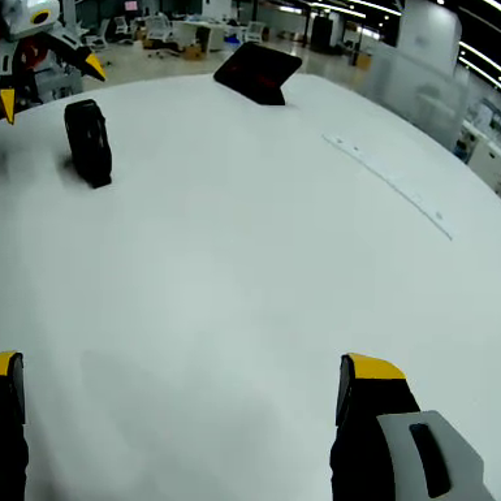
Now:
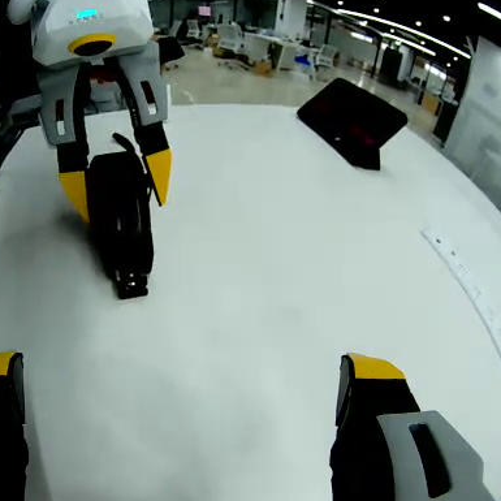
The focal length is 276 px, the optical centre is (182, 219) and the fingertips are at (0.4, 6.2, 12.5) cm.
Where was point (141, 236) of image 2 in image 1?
[103, 149]
